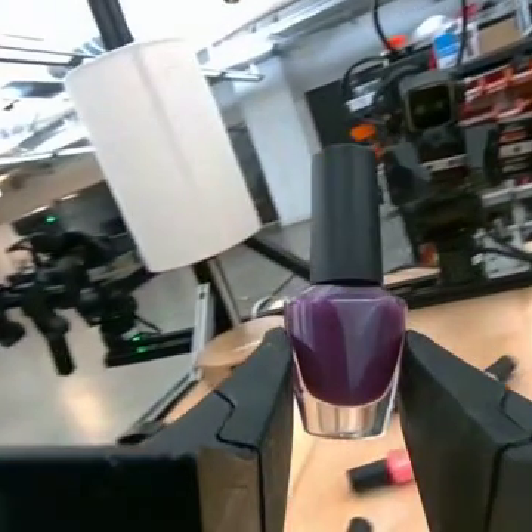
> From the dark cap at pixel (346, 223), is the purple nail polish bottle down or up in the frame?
Down.
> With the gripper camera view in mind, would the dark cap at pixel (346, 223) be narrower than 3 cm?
Yes.
